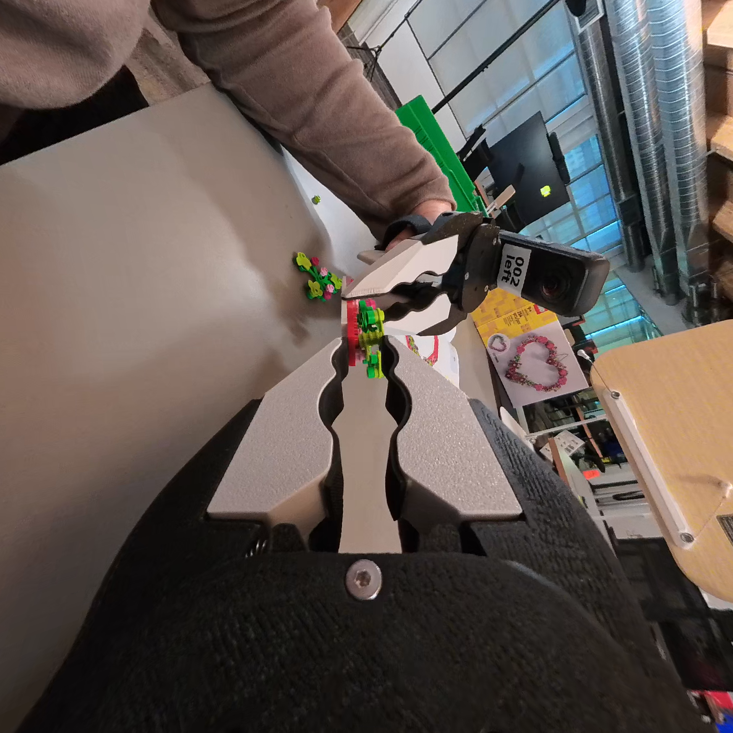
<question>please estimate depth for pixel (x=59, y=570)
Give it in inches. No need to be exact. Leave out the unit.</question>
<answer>4</answer>
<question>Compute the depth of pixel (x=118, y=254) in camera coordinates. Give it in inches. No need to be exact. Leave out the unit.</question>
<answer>6</answer>
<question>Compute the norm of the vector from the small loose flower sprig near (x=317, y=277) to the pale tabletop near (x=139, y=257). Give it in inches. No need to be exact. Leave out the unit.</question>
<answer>5</answer>
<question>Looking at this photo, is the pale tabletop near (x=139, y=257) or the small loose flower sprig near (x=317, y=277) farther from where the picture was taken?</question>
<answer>small loose flower sprig</answer>
